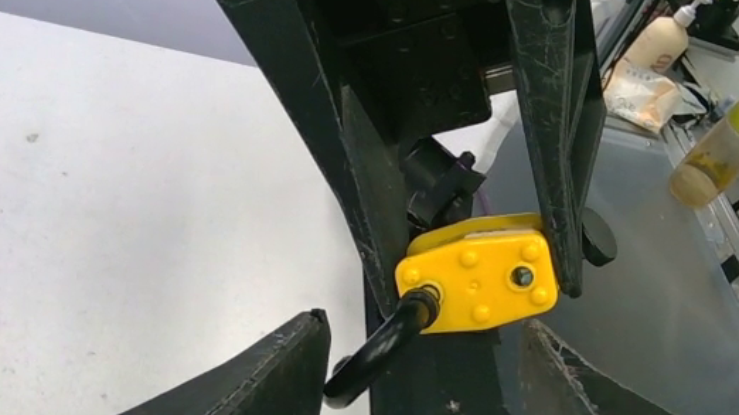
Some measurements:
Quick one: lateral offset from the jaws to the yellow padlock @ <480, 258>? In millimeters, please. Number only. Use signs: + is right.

+16

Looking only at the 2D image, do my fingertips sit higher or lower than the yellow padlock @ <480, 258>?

lower

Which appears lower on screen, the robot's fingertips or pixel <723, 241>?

the robot's fingertips

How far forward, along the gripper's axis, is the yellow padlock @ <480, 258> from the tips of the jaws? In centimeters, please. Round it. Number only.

3

